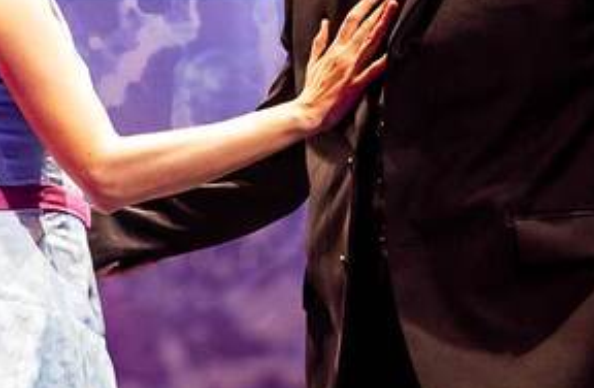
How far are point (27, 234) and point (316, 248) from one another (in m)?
0.41

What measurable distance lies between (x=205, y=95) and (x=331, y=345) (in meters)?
5.96

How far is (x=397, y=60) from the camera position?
2006 mm

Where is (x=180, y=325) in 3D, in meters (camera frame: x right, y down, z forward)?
(-0.61, 0.68, 7.68)

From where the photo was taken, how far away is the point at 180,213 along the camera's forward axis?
250cm

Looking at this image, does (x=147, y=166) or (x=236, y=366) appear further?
(x=236, y=366)

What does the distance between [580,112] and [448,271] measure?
0.27 metres

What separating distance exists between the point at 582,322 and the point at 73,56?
0.79 metres

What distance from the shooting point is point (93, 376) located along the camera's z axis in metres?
2.07

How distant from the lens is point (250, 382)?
764 centimetres

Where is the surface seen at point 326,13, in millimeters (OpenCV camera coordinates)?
(46, -278, 2270)

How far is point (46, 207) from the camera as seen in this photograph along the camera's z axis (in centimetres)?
214

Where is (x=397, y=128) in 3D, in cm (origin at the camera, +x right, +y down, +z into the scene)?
(13, -9, 199)

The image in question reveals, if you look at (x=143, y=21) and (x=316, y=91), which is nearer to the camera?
(x=316, y=91)

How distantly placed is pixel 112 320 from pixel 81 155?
5752 mm

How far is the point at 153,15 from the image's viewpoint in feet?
26.3

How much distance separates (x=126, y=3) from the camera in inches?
316

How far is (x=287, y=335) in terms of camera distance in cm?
771

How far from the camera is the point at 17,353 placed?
198 centimetres

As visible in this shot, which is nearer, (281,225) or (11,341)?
(11,341)

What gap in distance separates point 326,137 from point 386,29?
0.21 m
